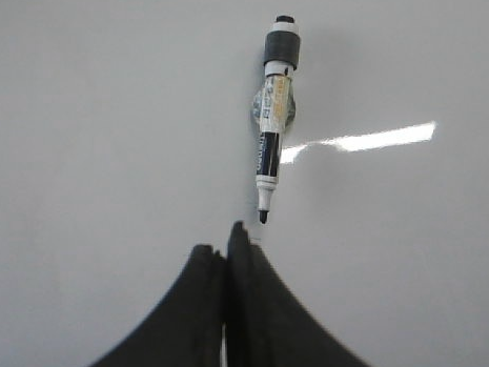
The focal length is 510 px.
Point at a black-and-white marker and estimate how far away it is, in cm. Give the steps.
Location: (272, 114)
Edges: (265, 222), (281, 15)
Size in the image = sqrt((281 - 265)**2 + (222 - 15)**2) = 208 px
Physical size ~ 13.9 cm
Depth = focal length * physical size / size in the image = 510 * 13.9 / 208 = 34.1 cm
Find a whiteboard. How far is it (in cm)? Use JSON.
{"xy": [51, 93], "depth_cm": 36.8}
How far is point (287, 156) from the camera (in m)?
0.361
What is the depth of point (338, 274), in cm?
35.3
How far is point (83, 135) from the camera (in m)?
0.364
